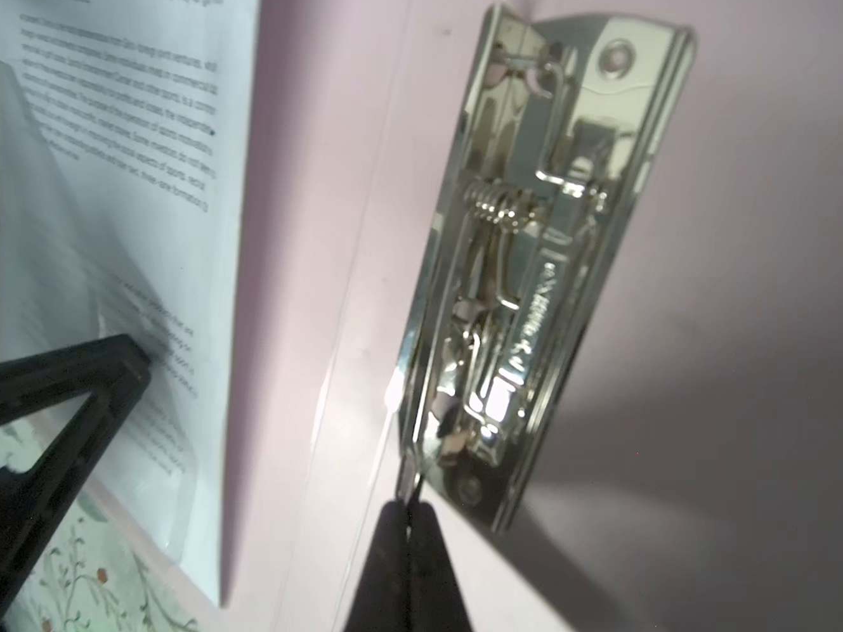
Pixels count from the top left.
Question: Left of the end effector or right of it, where's the metal clip near <535, 242>?
Answer: Right.

Question: Tell me how much farther the gripper must advance to line up with the metal clip near <535, 242>. No need to be exact.
Answer: Approx. 13 millimetres.

